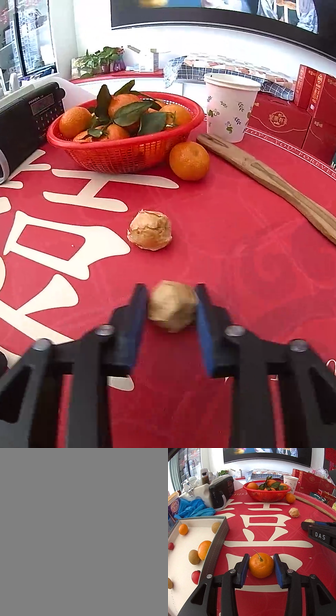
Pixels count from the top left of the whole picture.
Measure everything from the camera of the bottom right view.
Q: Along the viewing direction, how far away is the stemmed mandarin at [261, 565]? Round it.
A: Approx. 9 cm.
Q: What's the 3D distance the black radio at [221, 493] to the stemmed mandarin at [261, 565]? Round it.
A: Approx. 22 cm.
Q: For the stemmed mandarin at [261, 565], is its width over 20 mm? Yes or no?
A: Yes.
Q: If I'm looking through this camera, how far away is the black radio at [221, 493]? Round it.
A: Approx. 19 cm.
